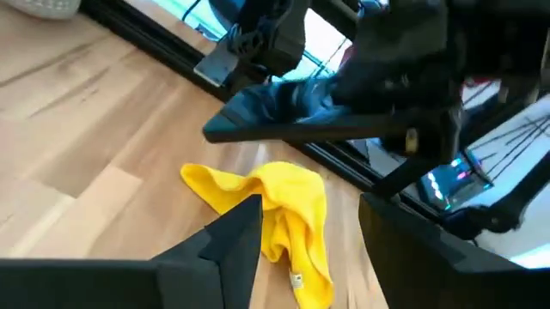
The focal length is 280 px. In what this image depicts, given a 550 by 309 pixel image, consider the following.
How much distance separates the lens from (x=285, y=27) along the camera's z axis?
39.9 centimetres

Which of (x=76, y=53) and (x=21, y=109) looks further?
(x=76, y=53)

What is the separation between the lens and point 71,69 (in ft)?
1.110

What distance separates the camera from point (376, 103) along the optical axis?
0.177m

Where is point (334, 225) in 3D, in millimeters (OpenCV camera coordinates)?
(98, 117, 479)

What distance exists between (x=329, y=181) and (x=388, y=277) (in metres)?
0.473

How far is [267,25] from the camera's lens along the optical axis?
0.404 metres

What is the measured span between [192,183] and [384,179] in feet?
1.402

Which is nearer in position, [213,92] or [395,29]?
[395,29]

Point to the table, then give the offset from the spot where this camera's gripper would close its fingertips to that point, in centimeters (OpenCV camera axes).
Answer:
(292, 154), offset (1.7, -2.4, 39.7)

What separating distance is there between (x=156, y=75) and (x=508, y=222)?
0.718 m

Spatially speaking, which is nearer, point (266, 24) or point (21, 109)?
point (21, 109)

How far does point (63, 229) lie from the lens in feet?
0.790

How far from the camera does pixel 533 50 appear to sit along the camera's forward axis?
162 mm

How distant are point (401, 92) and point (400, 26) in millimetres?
40

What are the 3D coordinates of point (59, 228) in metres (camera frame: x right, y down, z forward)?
(-0.190, 0.062, 0.240)

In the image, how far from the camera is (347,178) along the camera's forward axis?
58.2cm

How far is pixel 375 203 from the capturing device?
9.4cm
